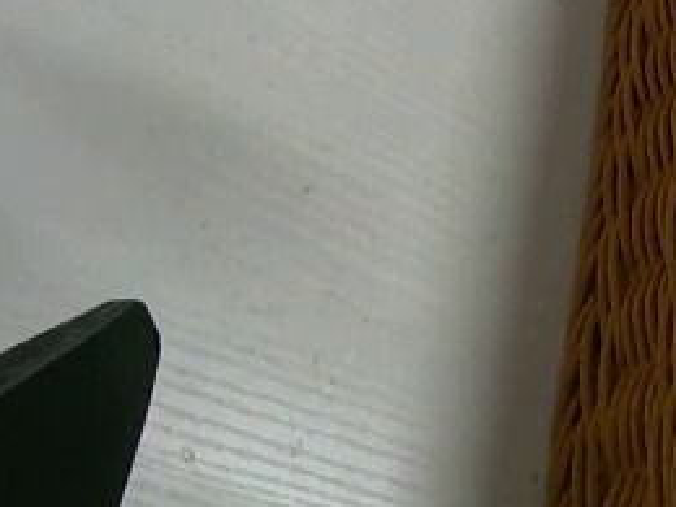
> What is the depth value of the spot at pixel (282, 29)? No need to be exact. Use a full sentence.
The photo places the spot at pixel (282, 29) at a depth of 26 centimeters.
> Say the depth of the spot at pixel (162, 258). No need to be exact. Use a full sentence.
Relative to the camera, the spot at pixel (162, 258) sits at a depth of 23 centimeters.
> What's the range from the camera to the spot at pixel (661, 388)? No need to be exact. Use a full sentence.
The z-distance from the camera to the spot at pixel (661, 388) is 22 centimeters.
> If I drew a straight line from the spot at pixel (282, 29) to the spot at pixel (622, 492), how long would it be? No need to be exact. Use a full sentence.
The spot at pixel (282, 29) and the spot at pixel (622, 492) are 14 centimeters apart.
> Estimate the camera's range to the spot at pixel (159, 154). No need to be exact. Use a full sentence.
The camera is separated from the spot at pixel (159, 154) by 24 centimeters.
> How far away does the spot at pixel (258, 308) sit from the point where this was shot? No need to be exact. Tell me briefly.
The spot at pixel (258, 308) sits 24 centimeters from the camera.
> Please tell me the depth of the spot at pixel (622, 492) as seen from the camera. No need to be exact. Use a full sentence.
The scene depth at the spot at pixel (622, 492) is 23 centimeters.
